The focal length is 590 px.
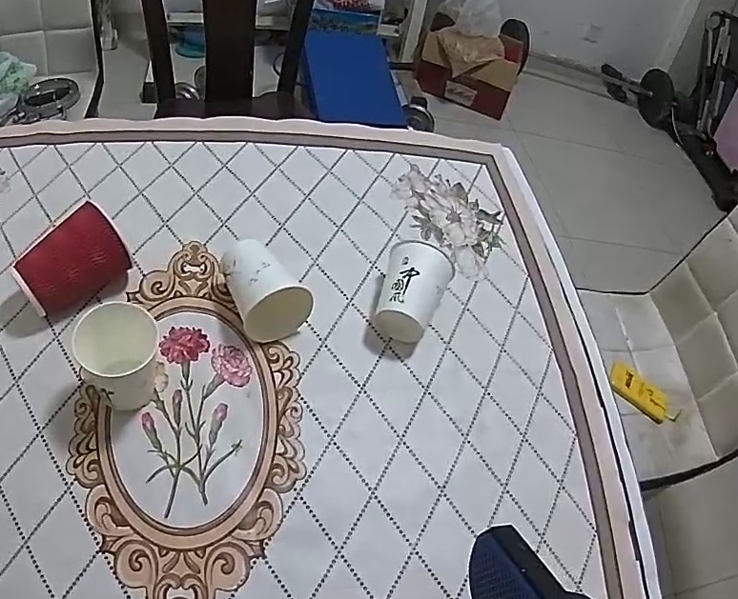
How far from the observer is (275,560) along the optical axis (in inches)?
17.80

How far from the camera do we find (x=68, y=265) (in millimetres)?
512

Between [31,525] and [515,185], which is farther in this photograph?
[515,185]

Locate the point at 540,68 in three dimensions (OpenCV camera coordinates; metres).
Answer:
(0.914, -1.163, 2.741)

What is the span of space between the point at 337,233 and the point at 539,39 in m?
2.48

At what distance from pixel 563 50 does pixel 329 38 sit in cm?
145.5

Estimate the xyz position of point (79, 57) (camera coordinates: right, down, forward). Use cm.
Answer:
(-70.1, -64.9, 129.1)

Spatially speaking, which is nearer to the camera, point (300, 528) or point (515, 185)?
point (300, 528)

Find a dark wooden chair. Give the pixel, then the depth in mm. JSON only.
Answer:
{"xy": [226, 0], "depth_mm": 1197}

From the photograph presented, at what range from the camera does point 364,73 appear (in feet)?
6.13

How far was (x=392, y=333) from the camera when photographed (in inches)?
23.97

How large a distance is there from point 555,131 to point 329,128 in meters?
1.90

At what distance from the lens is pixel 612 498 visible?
56.4cm

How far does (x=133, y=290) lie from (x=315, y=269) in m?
0.20

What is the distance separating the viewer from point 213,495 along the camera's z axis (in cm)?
47.3

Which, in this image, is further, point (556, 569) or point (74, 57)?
point (74, 57)

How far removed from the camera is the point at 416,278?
0.60 metres

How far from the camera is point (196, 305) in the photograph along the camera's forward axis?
58.9 cm
